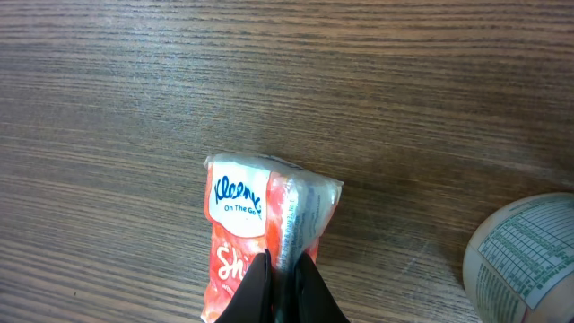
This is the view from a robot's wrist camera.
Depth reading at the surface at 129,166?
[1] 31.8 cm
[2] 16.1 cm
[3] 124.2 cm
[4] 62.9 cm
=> 2
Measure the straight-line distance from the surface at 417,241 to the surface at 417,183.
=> 2.7 cm
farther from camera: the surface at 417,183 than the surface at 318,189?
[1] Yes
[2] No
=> 1
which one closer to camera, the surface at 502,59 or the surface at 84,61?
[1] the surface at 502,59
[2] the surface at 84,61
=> 1
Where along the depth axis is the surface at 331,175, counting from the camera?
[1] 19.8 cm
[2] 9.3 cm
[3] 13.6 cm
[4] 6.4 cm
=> 3
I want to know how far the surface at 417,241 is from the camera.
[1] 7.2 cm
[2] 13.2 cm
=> 2
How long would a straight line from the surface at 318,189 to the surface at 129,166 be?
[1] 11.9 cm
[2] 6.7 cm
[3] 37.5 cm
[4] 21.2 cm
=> 1
